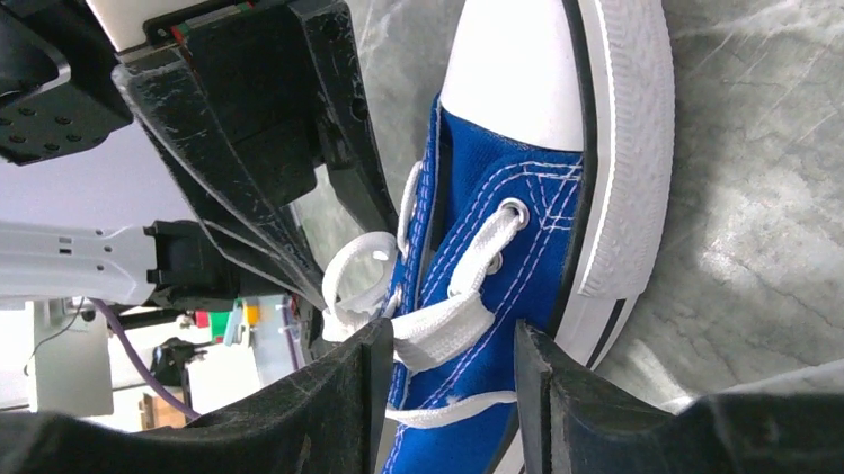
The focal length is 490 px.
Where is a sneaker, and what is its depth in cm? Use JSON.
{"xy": [524, 242], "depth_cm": 13.6}
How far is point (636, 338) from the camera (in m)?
0.153
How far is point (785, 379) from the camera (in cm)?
11.5
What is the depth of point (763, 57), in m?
0.113
